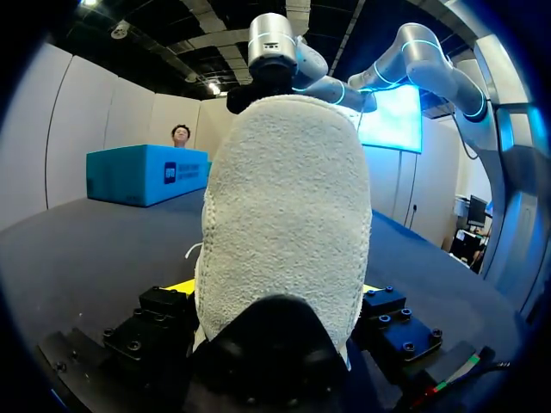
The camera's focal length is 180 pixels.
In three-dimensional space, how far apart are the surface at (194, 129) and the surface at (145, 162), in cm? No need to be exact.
262 centimetres
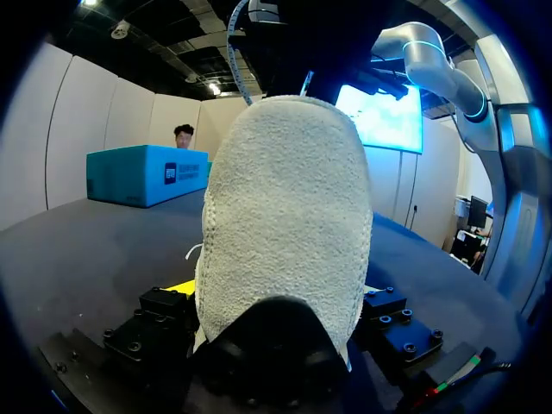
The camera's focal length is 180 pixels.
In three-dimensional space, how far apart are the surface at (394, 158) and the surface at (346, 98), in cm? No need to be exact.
87 centimetres
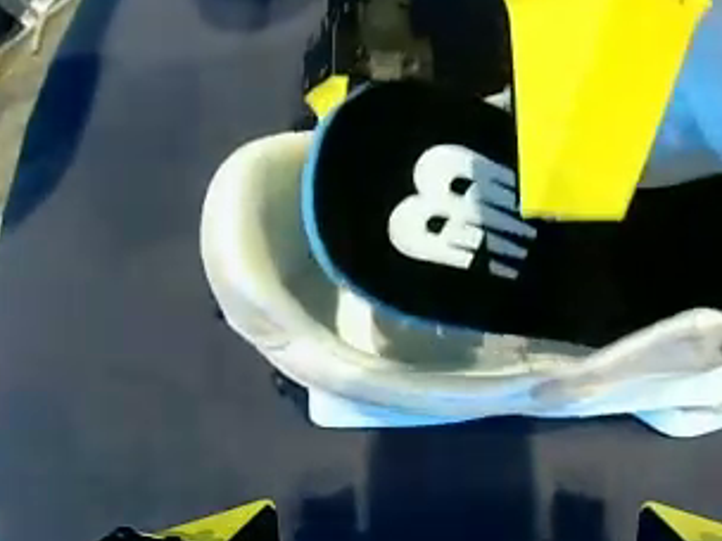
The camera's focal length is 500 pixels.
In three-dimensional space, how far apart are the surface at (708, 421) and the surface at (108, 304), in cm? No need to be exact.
30 centimetres
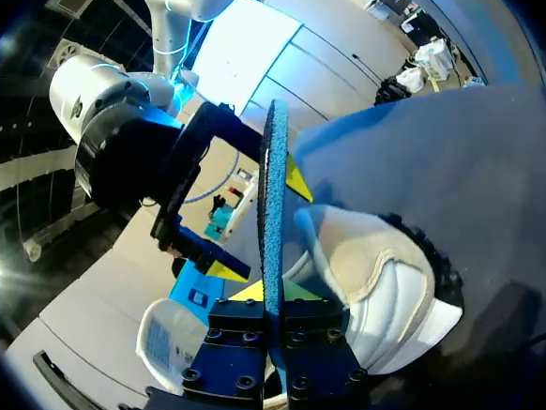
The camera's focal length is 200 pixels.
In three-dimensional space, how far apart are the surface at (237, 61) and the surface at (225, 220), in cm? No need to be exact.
146 centimetres
